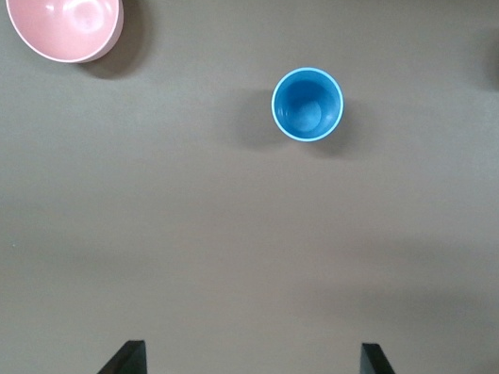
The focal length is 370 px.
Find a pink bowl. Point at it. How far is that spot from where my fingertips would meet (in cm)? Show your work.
Where the fingertips would meet: pixel (256, 351), depth ≈ 16.4 cm
Pink bowl: pixel (69, 26), depth ≈ 47.7 cm
Ahead = object depth − fingertip depth = 47.7 − 16.4 = 31.3 cm
Right of the fingertips ≈ -26.8 cm
Down from the fingertips ≈ -31.4 cm
Distance = √(ahead² + right² + down²) = √(31.3² + (-26.8)² + (-31.4)²) = 51.8 cm
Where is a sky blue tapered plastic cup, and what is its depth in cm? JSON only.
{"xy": [308, 97], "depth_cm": 48.5}
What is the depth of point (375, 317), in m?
0.555
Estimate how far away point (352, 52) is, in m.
0.486
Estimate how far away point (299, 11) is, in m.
0.478
